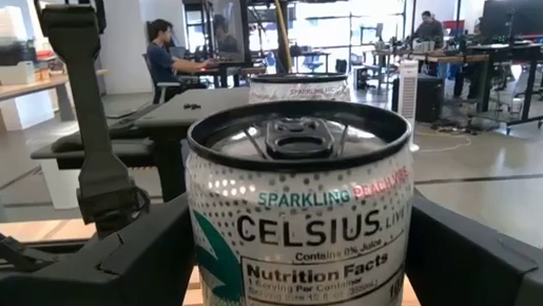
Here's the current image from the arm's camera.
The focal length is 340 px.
Query: distance camera the point at [479, 104]
Report lengths in meters. Leave out the unit.
Result: 3.916
Query: How far into the scene is the point at [263, 84], counting from the camera (meters)? Leave out the unit.
Result: 0.177
Query: Estimate how far from the lens the point at [218, 188] is. Report lengths in meters. Leave out the unit.
Result: 0.074
Query: Compare the point at [359, 182] with the point at [18, 75]: which one is closer to the camera?
Result: point at [359, 182]
Query: Estimate depth: the point at [349, 301]. Report lengths in meters. Leave out the unit.
Result: 0.076
Query: Camera-to-point at [380, 176] range (meters)? Leave out the unit.
Result: 0.073
Query: I want to know how far the point at [218, 188] is from the point at [479, 104]. Report lengths in meters. Leave out the unit.
Result: 4.558
Query: What's the length of the vector from the point at [359, 182] to the point at [380, 176] (meters)? Leave out the unit.
Result: 0.006
